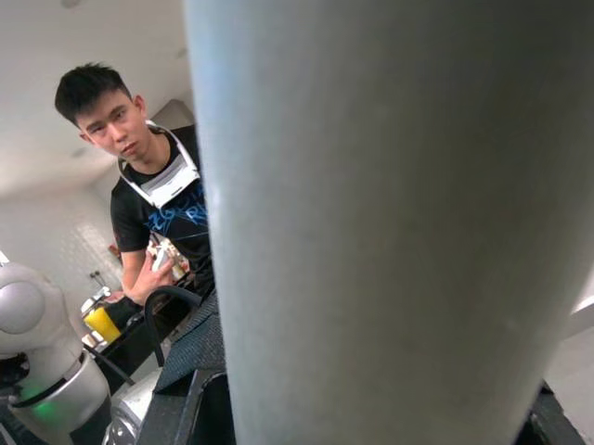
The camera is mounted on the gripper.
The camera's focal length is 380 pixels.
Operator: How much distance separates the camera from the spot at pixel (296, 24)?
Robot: 3.6 centimetres.
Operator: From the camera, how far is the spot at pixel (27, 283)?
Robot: 27.9 centimetres.
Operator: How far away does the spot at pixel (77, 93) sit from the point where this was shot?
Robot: 86.8 centimetres.
